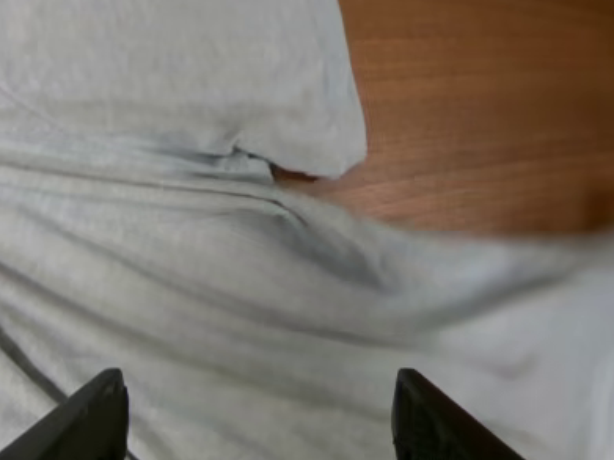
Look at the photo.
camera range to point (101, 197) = 0.230 m
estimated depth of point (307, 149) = 0.291 m
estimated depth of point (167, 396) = 0.242 m
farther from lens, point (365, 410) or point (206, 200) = Point (365, 410)
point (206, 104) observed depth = 0.260 m
